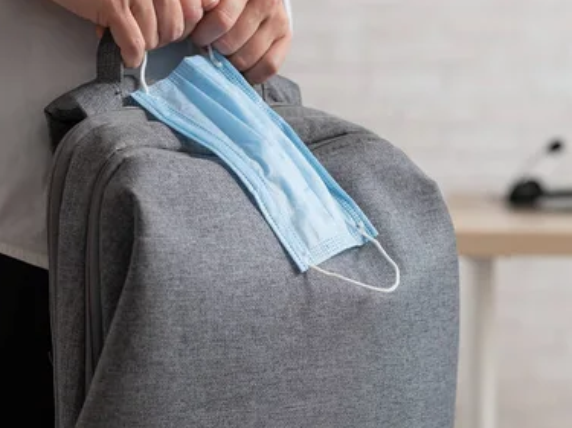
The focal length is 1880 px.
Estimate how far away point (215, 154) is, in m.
1.43
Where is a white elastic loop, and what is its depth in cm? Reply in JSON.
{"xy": [362, 284], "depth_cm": 144.1}
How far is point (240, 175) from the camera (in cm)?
141.4
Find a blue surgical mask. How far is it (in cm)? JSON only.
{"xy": [264, 162], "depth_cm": 144.9}
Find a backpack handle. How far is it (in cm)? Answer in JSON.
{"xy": [119, 75], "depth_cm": 145.2}
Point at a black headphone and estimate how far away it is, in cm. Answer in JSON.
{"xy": [540, 194], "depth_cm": 287.6}
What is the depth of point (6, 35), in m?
1.47
